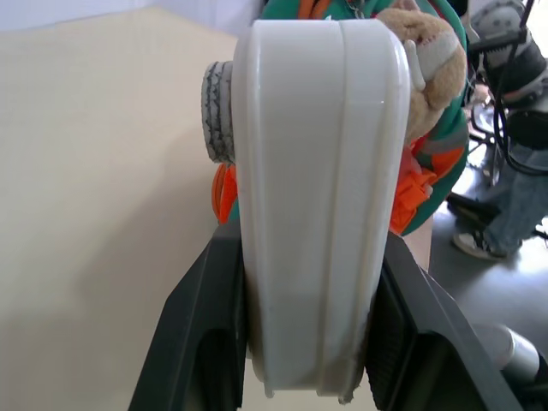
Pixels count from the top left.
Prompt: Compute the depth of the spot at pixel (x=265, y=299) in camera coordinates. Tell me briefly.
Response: About 6.5 centimetres.

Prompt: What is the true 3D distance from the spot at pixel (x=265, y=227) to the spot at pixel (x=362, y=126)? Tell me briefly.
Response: Around 2.4 centimetres, point to point.

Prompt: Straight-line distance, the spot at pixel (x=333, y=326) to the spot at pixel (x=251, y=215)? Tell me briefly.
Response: About 2.7 centimetres, straight-line.

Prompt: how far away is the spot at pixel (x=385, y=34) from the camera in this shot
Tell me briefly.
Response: Estimated at 6.0 centimetres.

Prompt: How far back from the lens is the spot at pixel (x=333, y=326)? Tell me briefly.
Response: Close to 6.6 centimetres.

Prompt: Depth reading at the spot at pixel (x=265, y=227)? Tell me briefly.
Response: I'd say 6.1 centimetres.

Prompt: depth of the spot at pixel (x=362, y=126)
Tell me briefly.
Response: It's about 5.7 centimetres away.

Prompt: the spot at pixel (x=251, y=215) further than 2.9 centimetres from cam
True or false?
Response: true

